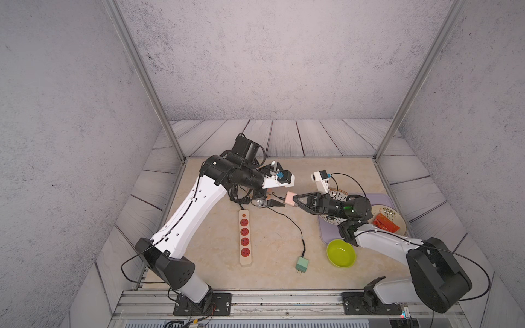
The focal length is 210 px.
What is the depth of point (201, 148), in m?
1.228
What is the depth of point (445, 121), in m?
0.791
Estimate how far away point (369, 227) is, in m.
0.618
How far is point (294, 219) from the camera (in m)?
0.967
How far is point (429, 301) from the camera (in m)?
0.441
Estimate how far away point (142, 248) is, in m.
0.418
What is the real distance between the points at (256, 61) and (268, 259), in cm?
83.0
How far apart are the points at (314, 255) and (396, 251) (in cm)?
41.4
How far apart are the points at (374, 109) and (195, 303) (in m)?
1.114
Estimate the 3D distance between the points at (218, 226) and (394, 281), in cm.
69.4
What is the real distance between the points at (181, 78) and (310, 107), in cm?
61.0
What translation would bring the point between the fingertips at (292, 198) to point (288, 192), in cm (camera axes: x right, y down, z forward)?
-1.4, -2.0, 0.3
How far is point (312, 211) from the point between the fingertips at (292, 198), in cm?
7.1
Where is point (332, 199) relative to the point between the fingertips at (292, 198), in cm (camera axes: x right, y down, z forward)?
12.7, 0.4, 1.0
